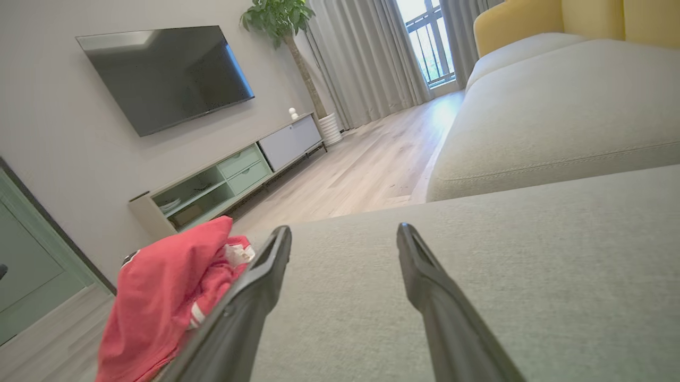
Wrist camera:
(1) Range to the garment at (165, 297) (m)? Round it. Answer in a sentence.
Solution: The estimated depth of the garment at (165, 297) from the camera is 0.3 metres.
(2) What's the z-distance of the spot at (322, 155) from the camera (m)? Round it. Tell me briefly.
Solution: The spot at (322, 155) sits 3.1 metres from the camera.
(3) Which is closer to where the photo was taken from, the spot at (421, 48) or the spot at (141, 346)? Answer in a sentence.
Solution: When the spot at (421, 48) and the spot at (141, 346) are compared by distance to the camera, the closer is the spot at (141, 346).
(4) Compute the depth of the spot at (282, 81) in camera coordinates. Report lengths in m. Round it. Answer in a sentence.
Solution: The distance between the lens and the spot at (282, 81) is 3.1 metres.
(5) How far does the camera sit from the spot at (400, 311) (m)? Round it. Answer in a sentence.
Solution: The camera sees the spot at (400, 311) at a depth of 0.2 metres.
